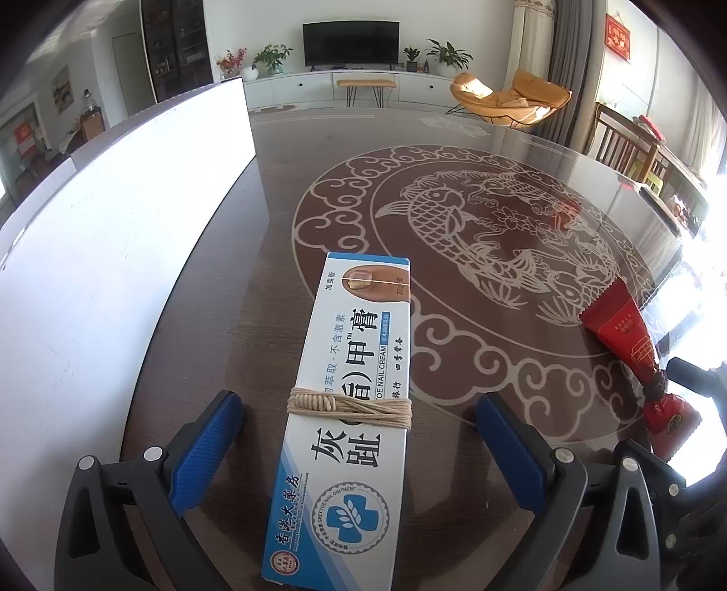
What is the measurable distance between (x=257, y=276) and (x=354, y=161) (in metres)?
0.17

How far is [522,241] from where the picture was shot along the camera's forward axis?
18.2cm

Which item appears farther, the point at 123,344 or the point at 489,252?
the point at 489,252

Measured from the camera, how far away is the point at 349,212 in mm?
196

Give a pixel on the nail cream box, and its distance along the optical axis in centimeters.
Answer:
(350, 462), 8.1 centimeters

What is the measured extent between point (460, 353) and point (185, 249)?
18.7 cm

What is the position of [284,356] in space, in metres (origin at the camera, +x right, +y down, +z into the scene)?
(-0.034, 0.019, 0.130)

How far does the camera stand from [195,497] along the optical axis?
0.200ft

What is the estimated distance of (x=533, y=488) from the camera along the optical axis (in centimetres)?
5.7

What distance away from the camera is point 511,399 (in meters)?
0.12

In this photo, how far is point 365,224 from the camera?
0.19 meters

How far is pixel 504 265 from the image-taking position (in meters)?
0.17

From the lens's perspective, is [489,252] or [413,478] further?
[489,252]

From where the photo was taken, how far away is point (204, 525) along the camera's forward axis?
8.2 centimetres

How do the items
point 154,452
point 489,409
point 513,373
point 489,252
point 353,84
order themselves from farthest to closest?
point 353,84
point 489,252
point 513,373
point 489,409
point 154,452

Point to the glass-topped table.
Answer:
[282, 191]

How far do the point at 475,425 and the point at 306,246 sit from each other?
14.1cm

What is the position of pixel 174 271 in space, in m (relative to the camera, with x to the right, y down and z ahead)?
(-0.121, -0.029, 0.156)

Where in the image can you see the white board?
[114, 237]

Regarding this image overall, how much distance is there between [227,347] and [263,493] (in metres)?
0.07
